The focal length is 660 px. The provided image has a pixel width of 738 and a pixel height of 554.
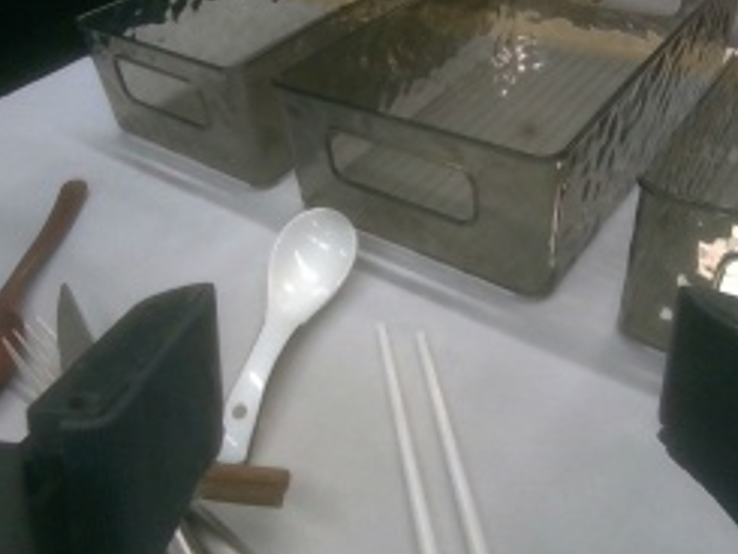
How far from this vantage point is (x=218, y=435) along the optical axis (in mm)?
100

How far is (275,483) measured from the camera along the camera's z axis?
0.219 metres

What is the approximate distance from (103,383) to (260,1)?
1.666 ft

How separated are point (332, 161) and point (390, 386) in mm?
119

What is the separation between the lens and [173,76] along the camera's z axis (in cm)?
37.1

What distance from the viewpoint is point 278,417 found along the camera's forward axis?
0.267 m

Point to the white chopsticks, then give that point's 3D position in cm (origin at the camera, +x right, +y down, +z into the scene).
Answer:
(414, 474), at (1.7, 7.3, 24.0)

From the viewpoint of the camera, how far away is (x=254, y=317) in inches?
12.27

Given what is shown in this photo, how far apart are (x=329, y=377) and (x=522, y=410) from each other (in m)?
0.081

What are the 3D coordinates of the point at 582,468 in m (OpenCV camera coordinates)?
(0.077, 0.069, 0.234)

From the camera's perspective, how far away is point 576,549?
0.213 metres

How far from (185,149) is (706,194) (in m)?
0.304

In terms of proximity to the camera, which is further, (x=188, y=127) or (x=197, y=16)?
(x=197, y=16)

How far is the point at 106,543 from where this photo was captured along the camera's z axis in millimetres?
69

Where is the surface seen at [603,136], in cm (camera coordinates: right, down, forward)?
(10.1, -6.0, 27.9)

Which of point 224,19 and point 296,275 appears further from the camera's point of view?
point 224,19

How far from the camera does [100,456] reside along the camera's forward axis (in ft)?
0.218

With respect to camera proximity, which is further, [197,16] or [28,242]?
[197,16]
